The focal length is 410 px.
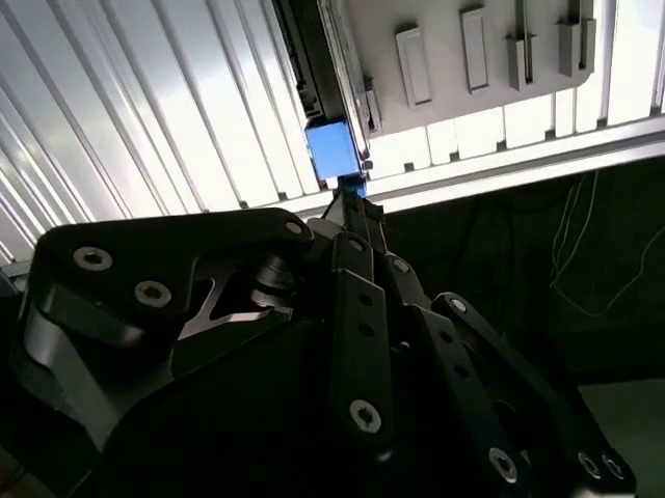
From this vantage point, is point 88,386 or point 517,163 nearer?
point 88,386

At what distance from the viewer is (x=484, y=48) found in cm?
29.5

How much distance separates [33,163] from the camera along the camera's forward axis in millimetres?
384

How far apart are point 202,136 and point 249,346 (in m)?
0.322

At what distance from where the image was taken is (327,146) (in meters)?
0.196

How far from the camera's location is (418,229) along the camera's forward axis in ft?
4.309

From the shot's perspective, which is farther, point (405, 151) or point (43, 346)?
point (405, 151)

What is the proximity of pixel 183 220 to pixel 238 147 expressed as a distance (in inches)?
11.32

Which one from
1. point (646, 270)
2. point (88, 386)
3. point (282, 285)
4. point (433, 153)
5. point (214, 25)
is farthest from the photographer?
point (646, 270)

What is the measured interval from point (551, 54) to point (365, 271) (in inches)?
11.03

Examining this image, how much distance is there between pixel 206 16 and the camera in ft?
1.016

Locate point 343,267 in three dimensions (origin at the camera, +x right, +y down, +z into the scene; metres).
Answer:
(0.003, 0.005, 0.108)

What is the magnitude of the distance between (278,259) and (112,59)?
1.036ft

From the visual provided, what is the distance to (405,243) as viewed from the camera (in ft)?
4.395

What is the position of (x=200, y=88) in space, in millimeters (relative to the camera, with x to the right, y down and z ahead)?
(-108, -131, 339)

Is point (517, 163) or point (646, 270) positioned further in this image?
point (646, 270)

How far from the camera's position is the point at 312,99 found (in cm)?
18.9

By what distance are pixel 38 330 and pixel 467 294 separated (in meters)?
1.471

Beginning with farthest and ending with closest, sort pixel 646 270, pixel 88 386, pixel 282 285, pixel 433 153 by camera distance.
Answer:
pixel 646 270
pixel 433 153
pixel 282 285
pixel 88 386

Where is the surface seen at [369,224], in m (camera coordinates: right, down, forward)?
(0.014, -0.008, 0.149)

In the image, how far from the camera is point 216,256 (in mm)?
93

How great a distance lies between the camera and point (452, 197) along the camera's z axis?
0.377 metres

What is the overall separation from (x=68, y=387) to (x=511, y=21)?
1.110 feet
